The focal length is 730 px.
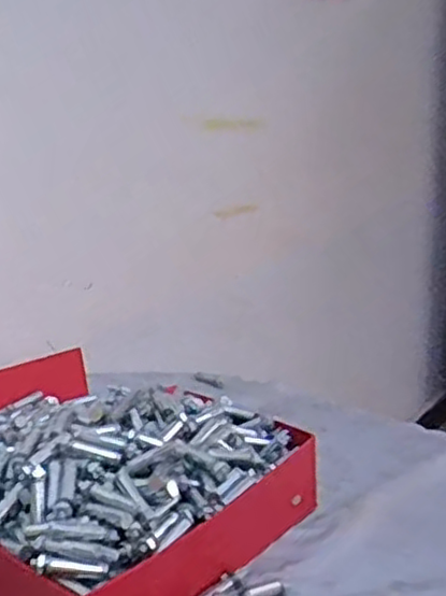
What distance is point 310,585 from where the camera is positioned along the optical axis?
0.62 meters

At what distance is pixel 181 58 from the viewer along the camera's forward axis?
153.2cm

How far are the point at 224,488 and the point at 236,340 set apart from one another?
3.739ft

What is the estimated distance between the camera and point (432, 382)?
233.1 centimetres

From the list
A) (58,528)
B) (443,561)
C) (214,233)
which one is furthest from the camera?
(214,233)

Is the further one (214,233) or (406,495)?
(214,233)

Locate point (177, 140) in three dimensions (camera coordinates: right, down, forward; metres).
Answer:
(-0.099, -0.344, 1.575)

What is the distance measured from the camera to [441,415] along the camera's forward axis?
2.42 meters

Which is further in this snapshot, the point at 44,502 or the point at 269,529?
the point at 269,529

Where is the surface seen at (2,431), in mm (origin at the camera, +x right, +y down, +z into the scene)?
(-213, 129, 701)

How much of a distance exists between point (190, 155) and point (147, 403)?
0.96m

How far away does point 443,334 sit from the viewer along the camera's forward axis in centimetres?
226.8

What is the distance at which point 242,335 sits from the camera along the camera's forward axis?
1783mm

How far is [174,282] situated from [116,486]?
114.2 centimetres

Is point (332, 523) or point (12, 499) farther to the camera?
point (332, 523)

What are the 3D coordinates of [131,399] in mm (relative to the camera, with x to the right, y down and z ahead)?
(-90, 99, 720)

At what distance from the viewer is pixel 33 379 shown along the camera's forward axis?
944 millimetres

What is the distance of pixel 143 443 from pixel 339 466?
0.880ft

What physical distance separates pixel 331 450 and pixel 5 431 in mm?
362

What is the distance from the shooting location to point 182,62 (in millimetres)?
1536

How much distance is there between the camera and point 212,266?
5.636 ft

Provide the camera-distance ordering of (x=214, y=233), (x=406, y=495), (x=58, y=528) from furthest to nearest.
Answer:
(x=214, y=233) > (x=406, y=495) > (x=58, y=528)

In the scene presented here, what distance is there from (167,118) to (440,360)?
47.46 inches
